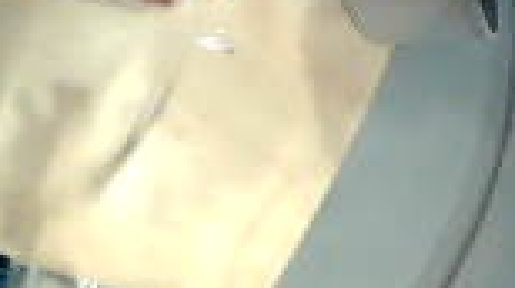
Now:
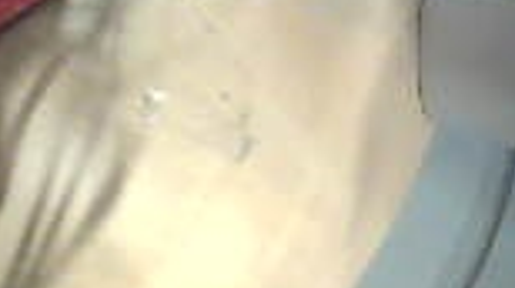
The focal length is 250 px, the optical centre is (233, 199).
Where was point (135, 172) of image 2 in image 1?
[189, 56]
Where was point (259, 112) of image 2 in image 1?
[233, 35]
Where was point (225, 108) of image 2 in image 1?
[219, 34]
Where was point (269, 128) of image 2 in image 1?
[239, 41]
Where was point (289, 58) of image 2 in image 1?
[243, 14]
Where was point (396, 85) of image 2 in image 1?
[324, 18]
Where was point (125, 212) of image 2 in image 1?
[186, 70]
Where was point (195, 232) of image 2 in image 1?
[214, 82]
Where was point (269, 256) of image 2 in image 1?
[254, 103]
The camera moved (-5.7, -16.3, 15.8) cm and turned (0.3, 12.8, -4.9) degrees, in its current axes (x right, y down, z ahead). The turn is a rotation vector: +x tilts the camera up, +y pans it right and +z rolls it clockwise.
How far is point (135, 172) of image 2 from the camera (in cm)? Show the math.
In image 1: (189, 56)
Lens distortion: too large to triangulate
Depth by eye: about 9.4 cm
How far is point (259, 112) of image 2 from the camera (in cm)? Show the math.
In image 1: (233, 35)
Lens distortion: too large to triangulate
Depth by eye: about 11.7 cm
